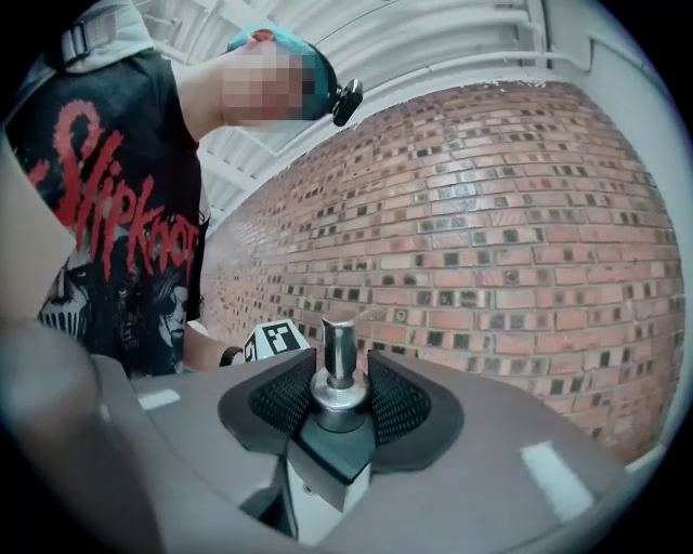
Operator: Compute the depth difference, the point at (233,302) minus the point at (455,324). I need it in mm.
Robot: approx. 959mm
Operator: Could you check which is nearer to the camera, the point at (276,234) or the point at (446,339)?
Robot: the point at (446,339)
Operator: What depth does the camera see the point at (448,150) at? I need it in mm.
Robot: approx. 523mm
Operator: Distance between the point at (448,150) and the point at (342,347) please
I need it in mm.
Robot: approx. 823mm
